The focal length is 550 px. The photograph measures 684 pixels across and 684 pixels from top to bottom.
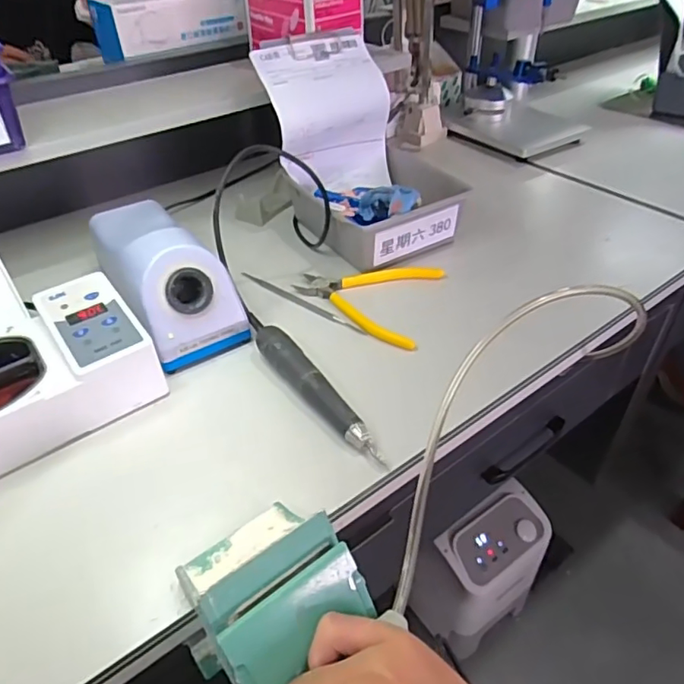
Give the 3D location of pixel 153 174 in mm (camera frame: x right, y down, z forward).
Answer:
(-274, -244, 795)

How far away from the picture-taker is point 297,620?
10.41 inches

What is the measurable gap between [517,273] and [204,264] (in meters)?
0.516

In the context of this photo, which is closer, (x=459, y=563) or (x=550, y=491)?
(x=459, y=563)

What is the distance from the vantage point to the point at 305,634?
0.265 metres

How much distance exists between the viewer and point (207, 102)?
2.095 feet

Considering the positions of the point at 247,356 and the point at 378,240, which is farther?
the point at 378,240

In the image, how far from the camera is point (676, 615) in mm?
1244

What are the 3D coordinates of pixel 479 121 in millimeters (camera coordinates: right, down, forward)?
(227, -363, 903)

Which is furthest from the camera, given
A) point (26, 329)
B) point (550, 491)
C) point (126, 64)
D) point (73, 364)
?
point (550, 491)

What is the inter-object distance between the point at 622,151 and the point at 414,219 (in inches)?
22.24

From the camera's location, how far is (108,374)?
0.413 metres

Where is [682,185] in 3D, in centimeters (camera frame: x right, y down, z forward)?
(51.5, -23.6, 82.8)

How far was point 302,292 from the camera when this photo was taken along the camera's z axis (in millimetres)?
556

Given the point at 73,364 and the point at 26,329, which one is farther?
the point at 26,329

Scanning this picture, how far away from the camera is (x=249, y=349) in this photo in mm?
501

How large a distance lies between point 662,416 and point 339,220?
126.1cm

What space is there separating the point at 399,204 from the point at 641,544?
115.2cm

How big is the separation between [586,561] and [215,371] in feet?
3.744

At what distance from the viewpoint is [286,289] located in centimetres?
56.3

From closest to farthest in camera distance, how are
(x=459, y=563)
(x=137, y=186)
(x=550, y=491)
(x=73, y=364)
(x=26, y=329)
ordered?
(x=73, y=364) < (x=26, y=329) < (x=137, y=186) < (x=459, y=563) < (x=550, y=491)

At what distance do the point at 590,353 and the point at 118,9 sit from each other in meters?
0.687

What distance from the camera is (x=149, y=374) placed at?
435mm
